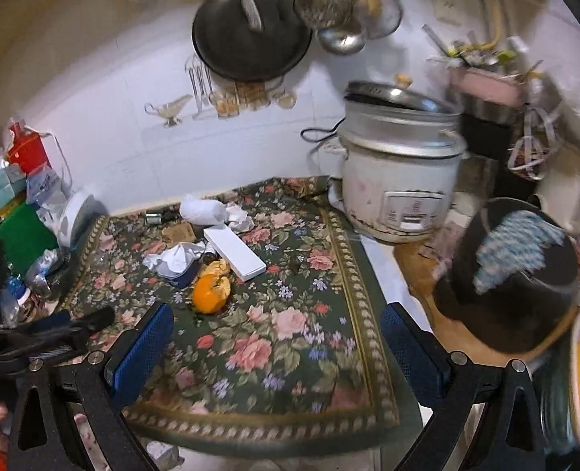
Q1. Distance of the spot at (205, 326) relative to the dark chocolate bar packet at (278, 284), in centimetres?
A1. No dark chocolate bar packet visible.

Q2. I want to know how far the pan at (250, 31) is from the camera. Use centimetres.
A2. 33.5

Q3. What depth would a depth sensor at the camera report for the white rice cooker at (399, 172), in centimetres?
A3. 35.1

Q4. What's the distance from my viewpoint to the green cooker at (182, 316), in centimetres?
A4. Not in this picture.

Q5. Can you tell how far the spot at (190, 313) is from the camera, in centimetres?
A5. 38.8

Q6. Camera-to-cloth at (282, 332) range, in centimetres?
A6. 34.9

